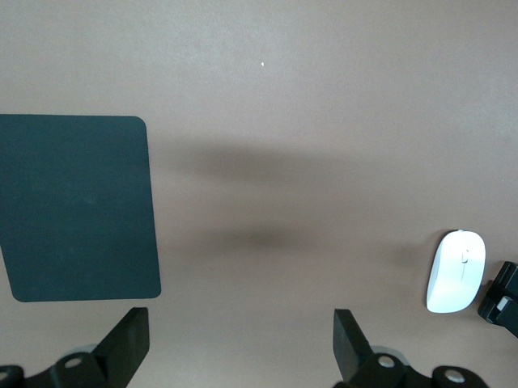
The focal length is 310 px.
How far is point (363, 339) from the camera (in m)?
0.119
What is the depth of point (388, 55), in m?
0.306
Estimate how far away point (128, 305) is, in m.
0.371
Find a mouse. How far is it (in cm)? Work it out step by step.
Location: (459, 262)
Edges: (432, 267), (481, 278)
Apparent size = √((481 - 432)² + (278 - 267)²) = 50 px
Real size ≈ 5.8 cm
Distance = focal length · real size / apparent size = 310 · 5.8 / 50 = 36.0 cm
